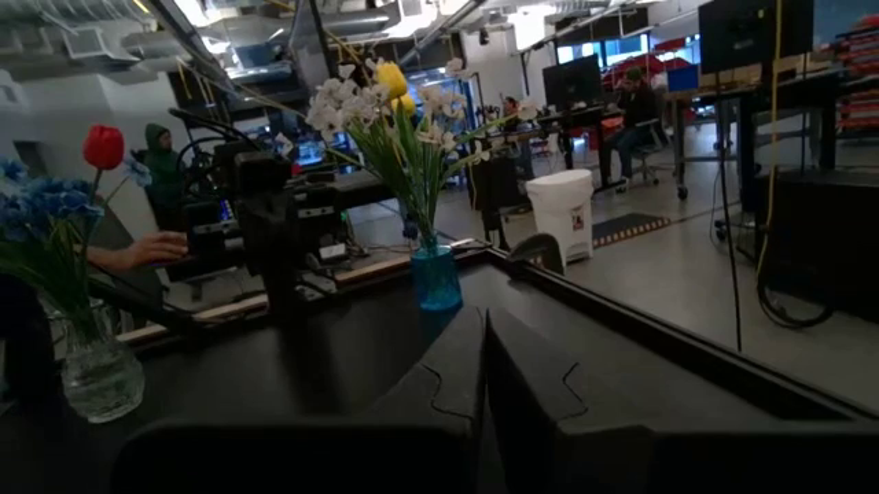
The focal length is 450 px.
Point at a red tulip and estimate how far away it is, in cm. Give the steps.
Location: (105, 143)
Opposite edges: (100, 169), (106, 127)
Size in the image = sqrt((106 - 100)^2 + (169 - 127)^2) = 42 px
True size: about 4.4 cm
Depth = focal length * true size / size in the image = 450 * 4.4 / 42 = 47.1 cm
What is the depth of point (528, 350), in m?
0.080
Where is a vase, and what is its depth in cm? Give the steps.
Location: (102, 371)
Opposite edges: (70, 316), (120, 415)
Size in the image = sqrt((120 - 70)^2 + (415 - 316)^2) = 111 px
True size: about 12.9 cm
Depth = focal length * true size / size in the image = 450 * 12.9 / 111 = 52.3 cm
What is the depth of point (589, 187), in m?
2.987
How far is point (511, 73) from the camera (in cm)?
555.2
